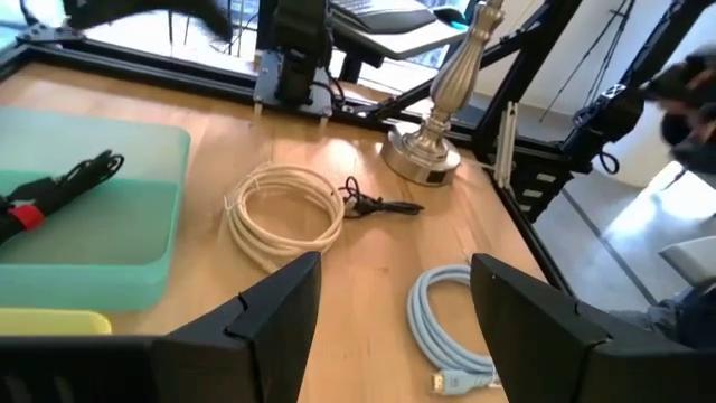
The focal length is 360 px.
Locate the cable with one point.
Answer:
[56,184]

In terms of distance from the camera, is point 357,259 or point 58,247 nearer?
point 58,247

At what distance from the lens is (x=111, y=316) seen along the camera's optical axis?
292 mm

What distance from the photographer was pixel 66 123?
1.219 ft

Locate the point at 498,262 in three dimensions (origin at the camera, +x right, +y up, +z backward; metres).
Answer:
(0.037, -0.015, -0.097)

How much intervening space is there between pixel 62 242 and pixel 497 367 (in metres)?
0.384

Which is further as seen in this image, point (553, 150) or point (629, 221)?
point (629, 221)

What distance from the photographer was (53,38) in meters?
0.532

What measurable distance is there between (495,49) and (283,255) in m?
0.473

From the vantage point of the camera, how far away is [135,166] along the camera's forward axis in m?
0.406

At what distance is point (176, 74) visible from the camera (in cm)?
57.7

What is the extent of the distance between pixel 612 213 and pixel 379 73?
2406mm

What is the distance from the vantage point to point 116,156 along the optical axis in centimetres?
38.4

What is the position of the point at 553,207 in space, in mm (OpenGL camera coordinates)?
(1254, -16, -2357)

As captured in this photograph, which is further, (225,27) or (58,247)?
(58,247)

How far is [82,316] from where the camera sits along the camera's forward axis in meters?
0.221

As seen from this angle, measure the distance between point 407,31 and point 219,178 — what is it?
0.737m

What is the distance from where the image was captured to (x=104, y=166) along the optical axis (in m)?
0.371
